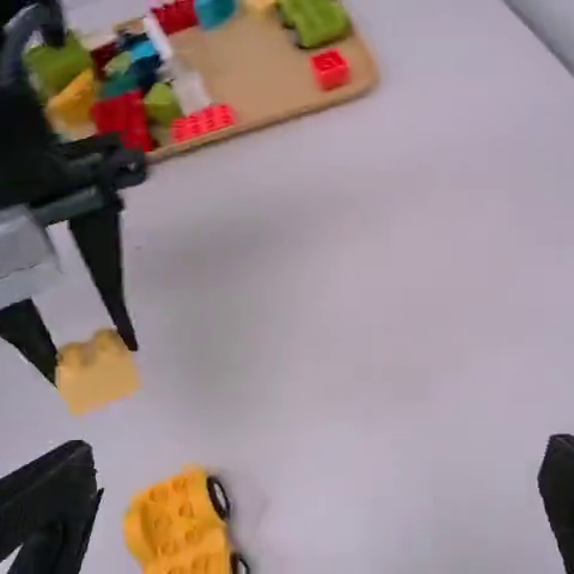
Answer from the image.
Align with the yellow block at [98, 372]: left or right?
Answer:
left
What's the approach-axis offset to the yellow block at [98, 372] from the fingertips (cm)?
Answer:
10.2 cm
